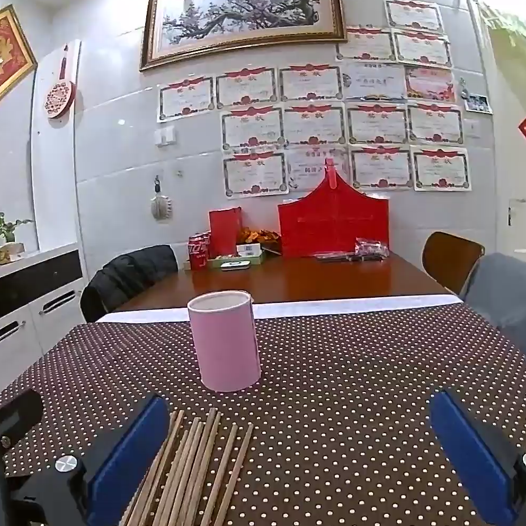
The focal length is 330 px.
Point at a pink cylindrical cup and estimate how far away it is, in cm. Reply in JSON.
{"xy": [220, 318], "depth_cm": 36.5}
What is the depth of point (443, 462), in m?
0.25
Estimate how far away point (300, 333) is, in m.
0.55
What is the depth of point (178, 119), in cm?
124.0
